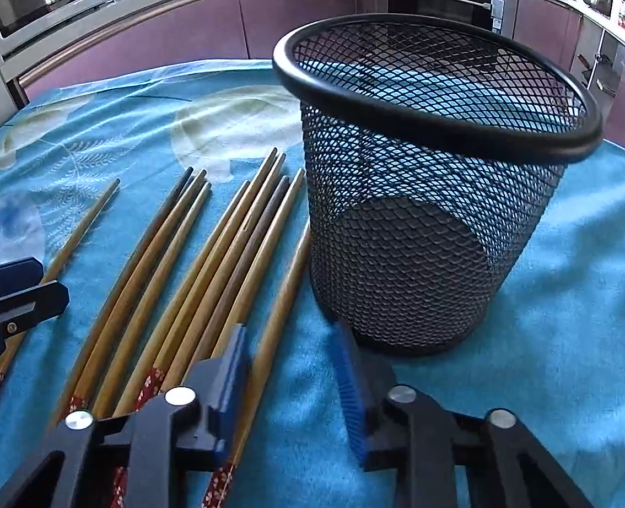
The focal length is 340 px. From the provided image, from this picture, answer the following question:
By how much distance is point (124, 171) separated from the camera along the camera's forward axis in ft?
0.637

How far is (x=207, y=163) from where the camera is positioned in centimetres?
19.1

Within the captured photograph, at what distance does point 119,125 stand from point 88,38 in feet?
1.630

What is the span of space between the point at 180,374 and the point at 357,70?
120 millimetres

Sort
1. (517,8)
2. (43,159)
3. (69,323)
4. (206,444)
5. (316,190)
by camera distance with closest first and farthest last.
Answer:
(206,444) → (316,190) → (69,323) → (43,159) → (517,8)

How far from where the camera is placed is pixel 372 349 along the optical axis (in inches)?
4.58

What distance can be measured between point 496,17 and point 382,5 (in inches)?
27.40

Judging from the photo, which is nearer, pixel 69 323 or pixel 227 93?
pixel 69 323

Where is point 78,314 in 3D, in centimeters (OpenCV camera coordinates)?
(-10.9, 2.9, 13.0)

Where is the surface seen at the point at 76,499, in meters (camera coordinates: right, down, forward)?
(-0.042, 0.046, 0.038)

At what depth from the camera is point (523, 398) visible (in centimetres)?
9.9

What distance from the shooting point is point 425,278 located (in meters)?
0.080

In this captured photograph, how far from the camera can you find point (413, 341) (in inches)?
4.19

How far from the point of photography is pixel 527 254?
0.451 ft

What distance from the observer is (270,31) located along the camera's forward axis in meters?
0.991

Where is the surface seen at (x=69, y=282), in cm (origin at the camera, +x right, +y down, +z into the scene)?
(-12.5, 1.5, 14.2)

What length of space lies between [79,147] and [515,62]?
0.968 feet

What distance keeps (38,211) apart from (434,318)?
0.809 ft

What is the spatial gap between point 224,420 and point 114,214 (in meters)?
0.148

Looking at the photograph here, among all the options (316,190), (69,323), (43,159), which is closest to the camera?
(316,190)

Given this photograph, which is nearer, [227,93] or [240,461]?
[240,461]

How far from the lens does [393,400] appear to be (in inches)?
2.91
